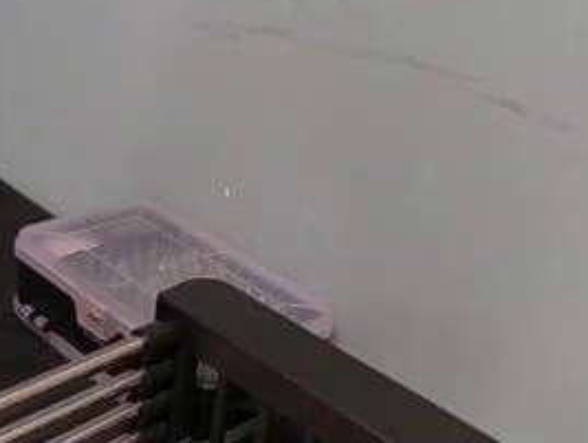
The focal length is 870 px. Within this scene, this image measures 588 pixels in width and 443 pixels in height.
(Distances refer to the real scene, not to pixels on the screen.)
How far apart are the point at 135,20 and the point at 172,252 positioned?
140mm

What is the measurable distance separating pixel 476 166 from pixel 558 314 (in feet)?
0.232

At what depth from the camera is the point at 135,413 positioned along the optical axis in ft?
1.149

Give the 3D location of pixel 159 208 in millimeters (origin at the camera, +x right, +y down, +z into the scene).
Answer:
(-78, -7, 514)

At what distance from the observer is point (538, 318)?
360 mm

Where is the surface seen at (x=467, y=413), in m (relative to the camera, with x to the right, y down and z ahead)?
(0.081, 0.089, 0.396)

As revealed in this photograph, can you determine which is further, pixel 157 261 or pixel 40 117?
pixel 40 117

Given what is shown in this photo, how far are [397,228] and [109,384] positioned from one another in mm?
151

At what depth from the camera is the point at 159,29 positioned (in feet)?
1.620

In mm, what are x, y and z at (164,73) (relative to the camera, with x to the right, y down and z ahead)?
(-73, -82, 499)

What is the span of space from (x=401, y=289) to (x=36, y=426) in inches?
7.08

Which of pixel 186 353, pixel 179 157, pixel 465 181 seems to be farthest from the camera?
pixel 179 157

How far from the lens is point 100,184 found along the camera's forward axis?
22.25 inches

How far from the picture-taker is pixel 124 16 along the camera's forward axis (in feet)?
1.684

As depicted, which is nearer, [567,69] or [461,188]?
[567,69]

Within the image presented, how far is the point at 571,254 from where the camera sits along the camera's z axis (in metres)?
0.344

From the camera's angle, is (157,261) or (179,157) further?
(179,157)

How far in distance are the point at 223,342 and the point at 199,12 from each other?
211 mm

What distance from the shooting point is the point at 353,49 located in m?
0.401

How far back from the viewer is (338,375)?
1.027 feet

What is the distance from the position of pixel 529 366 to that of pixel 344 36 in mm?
171

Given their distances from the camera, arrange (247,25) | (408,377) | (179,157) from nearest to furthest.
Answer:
(408,377) → (247,25) → (179,157)

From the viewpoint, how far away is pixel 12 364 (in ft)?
1.439
